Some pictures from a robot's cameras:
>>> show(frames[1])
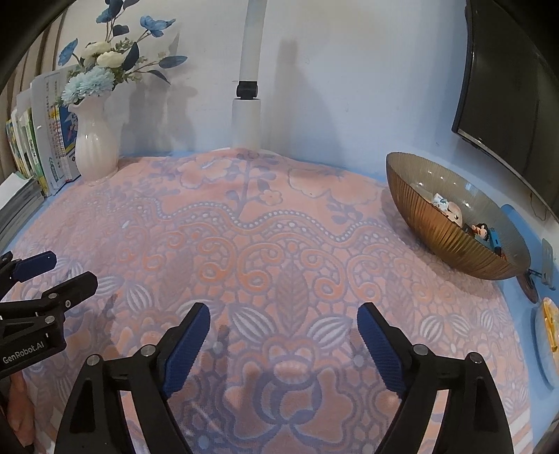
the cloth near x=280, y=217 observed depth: 24.1 cm
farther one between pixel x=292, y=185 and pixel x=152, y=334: pixel x=292, y=185
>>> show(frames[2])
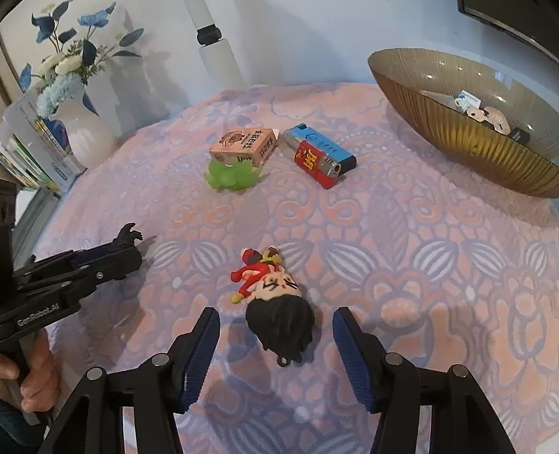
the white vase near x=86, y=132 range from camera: 30.4 cm
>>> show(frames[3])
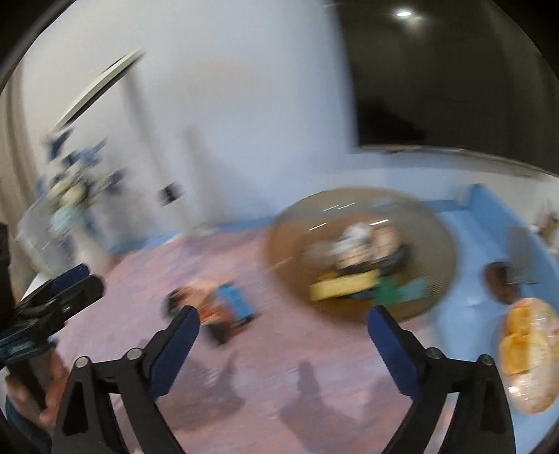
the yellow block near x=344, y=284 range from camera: 26.7 cm
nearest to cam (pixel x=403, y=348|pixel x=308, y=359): pixel x=403, y=348
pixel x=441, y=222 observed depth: 25.3 cm
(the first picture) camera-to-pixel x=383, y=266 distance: 19.9 cm
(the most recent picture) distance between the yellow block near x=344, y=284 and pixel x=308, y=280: 5.6 cm
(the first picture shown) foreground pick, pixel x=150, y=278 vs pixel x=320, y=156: pixel x=150, y=278
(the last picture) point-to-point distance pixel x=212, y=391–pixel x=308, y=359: 12.2 cm
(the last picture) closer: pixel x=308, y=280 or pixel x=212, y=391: pixel x=212, y=391
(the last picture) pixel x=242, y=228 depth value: 48.3 cm
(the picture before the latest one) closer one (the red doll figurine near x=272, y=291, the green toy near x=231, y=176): the red doll figurine
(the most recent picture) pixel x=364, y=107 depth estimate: 24.7 cm
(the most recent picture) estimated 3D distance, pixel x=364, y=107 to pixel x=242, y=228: 35.4 cm
